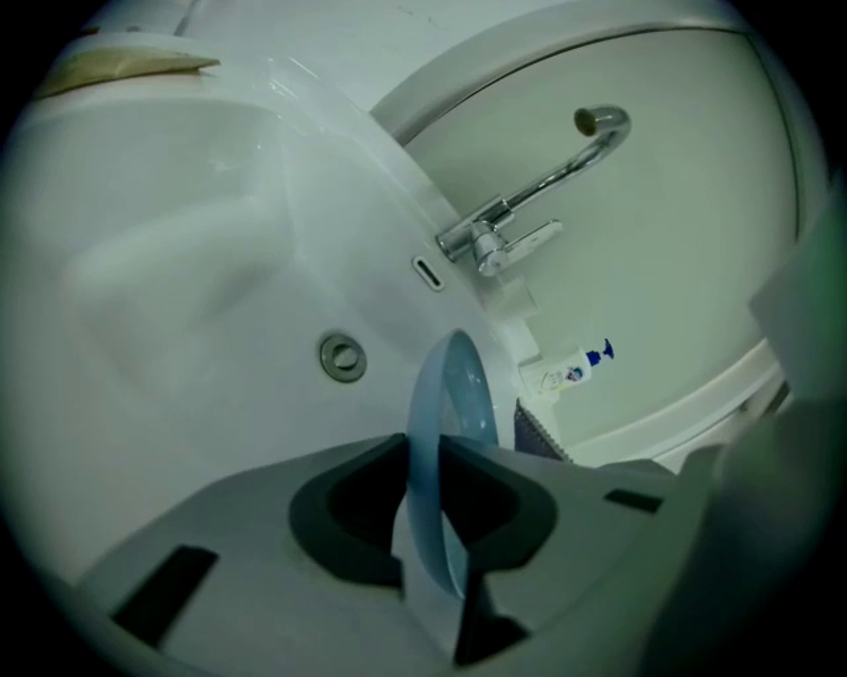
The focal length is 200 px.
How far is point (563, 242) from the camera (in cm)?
35.2
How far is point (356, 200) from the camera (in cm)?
19.8
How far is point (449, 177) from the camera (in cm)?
36.3
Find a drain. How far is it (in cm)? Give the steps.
Position in the image: (342, 356)
Edge pixels: (320, 357), (365, 357)
Span in pixels = 365 - 320 = 45 px
True span ≈ 5.7 cm
Distance from the camera = focal length * true span / span in pixels = 200 * 5.7 / 45 = 25.3 cm
